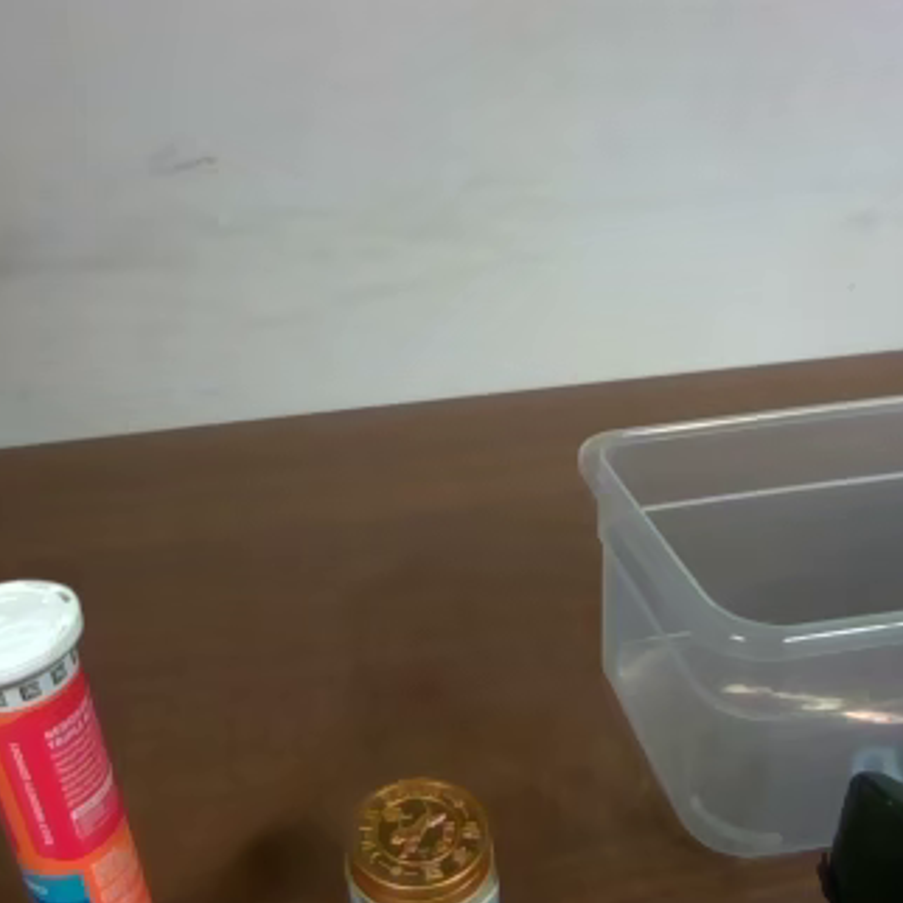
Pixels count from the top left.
**How far would my fingertips travel in a straight line to get to the small gold-lidded jar, in m?**
0.156 meters

**aim check on the white cap, tolerance 0.04 meters
True or false?**
False

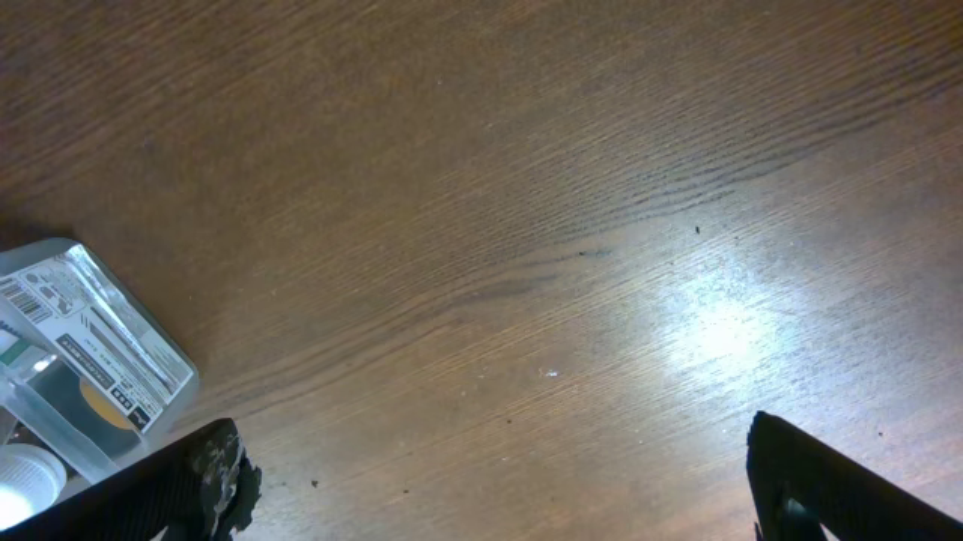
**How far would my fingertips travel in a straight line to get to the label at (57, 292), in m?**
0.238 meters

